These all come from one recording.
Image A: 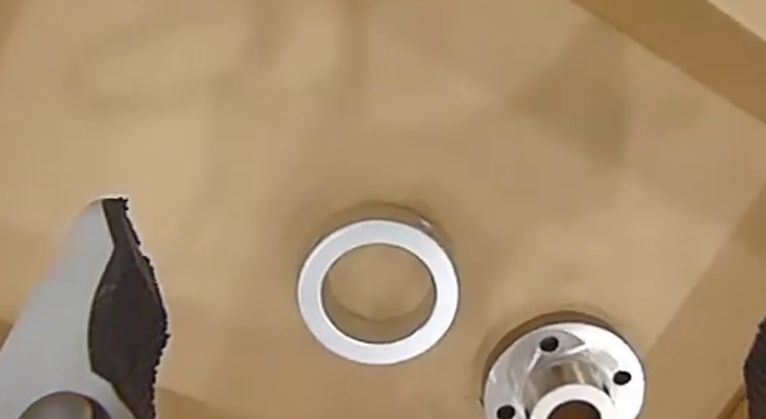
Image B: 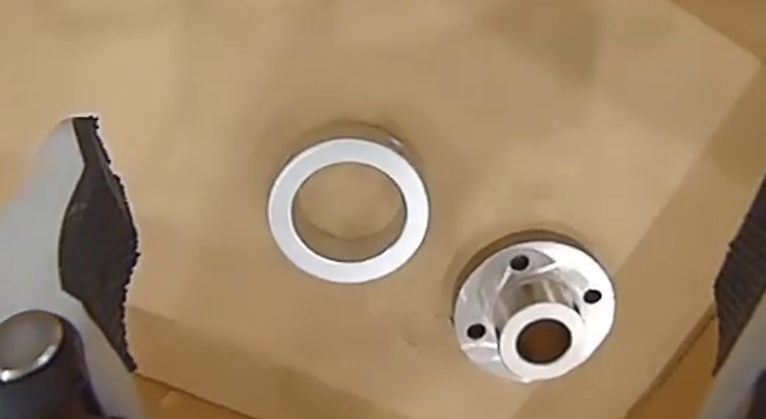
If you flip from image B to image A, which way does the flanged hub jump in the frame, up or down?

Down

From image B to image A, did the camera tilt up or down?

Up

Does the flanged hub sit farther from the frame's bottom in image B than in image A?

Yes

